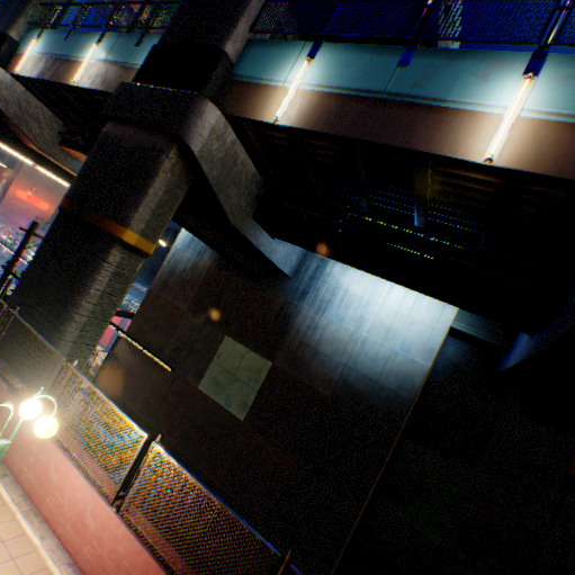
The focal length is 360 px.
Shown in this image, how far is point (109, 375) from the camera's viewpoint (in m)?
20.2

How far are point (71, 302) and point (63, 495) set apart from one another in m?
5.22

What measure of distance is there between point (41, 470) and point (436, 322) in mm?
13873

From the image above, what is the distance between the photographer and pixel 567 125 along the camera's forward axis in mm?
6999

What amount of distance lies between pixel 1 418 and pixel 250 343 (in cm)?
1159

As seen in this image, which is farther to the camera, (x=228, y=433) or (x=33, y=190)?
(x=33, y=190)

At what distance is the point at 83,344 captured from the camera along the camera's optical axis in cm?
987

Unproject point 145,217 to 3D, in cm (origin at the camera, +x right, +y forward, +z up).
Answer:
(-403, 989, 196)

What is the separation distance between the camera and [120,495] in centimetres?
541

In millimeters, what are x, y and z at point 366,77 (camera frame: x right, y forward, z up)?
(1858, 8850, 5059)

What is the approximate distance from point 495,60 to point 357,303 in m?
10.3

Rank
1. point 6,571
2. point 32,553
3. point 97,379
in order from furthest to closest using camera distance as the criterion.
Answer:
point 97,379, point 32,553, point 6,571

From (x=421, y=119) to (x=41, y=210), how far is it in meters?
55.5

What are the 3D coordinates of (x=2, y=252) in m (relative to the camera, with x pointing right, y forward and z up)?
(-38.72, 46.02, 4.66)

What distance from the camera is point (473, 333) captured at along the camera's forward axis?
14.6 meters

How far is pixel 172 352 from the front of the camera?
19103 mm

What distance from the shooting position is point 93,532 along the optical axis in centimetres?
532

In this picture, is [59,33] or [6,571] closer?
[6,571]

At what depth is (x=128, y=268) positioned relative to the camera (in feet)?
33.4

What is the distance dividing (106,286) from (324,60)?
8.45 metres

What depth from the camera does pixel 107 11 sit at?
3245 centimetres

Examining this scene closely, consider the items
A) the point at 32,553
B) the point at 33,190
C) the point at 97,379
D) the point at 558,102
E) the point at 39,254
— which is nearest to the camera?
the point at 32,553

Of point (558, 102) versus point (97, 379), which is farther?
point (97, 379)
